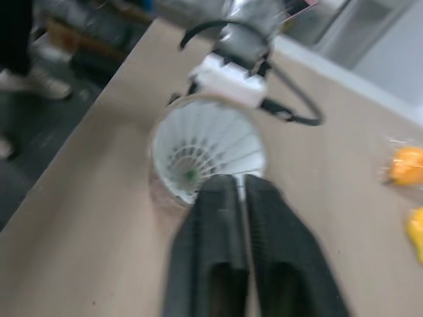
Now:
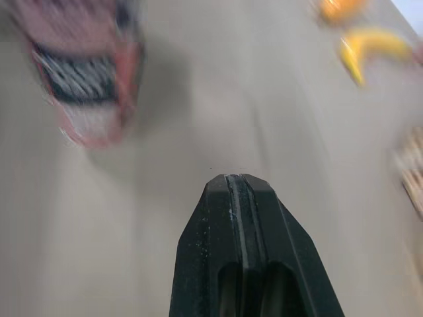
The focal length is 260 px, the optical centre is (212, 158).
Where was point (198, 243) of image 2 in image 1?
on the gripper
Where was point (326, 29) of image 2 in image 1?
[392, 193]
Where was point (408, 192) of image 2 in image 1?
out of view
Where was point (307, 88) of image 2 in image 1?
[367, 260]
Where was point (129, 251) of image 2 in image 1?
out of view
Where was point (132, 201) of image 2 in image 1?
out of view
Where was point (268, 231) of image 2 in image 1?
on the gripper
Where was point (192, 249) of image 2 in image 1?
on the gripper
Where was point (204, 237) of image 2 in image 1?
on the gripper
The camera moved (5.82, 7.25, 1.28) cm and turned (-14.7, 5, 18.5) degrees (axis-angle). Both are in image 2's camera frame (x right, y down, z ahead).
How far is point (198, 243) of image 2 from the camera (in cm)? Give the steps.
Match in image 1: it moves with the camera, so can't triangulate
Depth by eye: about 6.3 cm
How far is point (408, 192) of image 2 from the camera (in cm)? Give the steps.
Match in image 1: out of view, so can't triangulate
Depth by eye: about 29.2 cm
